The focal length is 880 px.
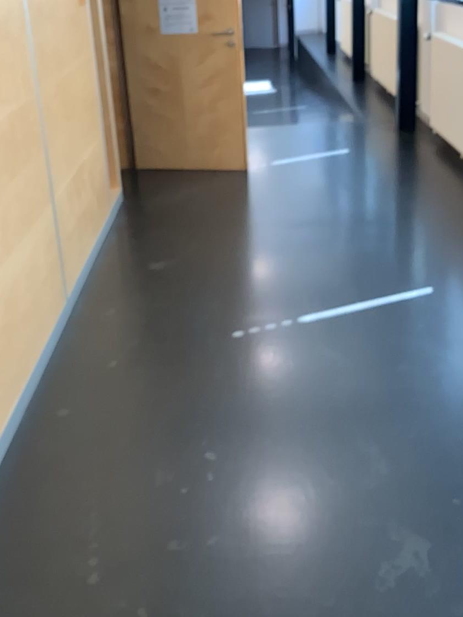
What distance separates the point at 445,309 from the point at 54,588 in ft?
7.77

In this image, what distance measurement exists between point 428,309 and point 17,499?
2138mm

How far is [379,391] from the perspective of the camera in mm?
3375

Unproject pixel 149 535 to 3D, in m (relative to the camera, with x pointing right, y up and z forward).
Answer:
(-0.24, -0.66, 2.60)

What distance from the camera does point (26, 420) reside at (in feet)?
10.8

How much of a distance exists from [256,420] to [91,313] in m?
1.33

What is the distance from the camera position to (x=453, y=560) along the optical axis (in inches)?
95.7

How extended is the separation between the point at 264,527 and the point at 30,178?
1915 mm

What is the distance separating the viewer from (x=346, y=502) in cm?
271

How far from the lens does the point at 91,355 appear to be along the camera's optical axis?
12.5 ft

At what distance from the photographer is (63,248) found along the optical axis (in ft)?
14.5

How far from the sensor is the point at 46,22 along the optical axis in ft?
13.9

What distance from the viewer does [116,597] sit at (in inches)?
92.7

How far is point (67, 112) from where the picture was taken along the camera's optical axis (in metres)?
4.71

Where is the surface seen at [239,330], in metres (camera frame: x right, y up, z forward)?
(0.04, -0.10, 3.99)

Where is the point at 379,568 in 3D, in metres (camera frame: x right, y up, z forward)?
(0.40, -0.70, 2.41)
